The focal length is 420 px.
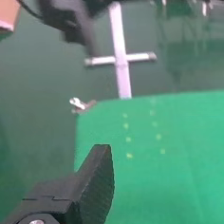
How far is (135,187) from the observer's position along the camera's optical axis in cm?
94.7

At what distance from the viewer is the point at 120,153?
3.503 feet

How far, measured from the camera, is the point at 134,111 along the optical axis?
4.026 feet

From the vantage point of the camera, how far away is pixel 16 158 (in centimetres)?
214.7

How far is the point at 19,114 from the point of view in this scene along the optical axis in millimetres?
2513

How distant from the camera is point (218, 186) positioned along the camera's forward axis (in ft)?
2.915

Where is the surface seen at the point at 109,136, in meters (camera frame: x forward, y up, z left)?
(1.144, -0.065, 0.003)

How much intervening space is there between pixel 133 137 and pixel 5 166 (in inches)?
45.26

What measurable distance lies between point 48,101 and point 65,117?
23.4 centimetres

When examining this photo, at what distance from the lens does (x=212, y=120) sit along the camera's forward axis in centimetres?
110.8

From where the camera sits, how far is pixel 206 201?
0.857 metres

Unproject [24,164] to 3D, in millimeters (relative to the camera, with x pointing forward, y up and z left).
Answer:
(2096, -250, 395)

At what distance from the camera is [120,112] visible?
1236mm

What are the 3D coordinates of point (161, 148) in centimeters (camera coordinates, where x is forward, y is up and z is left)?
(105.1, -9.2, -12.6)
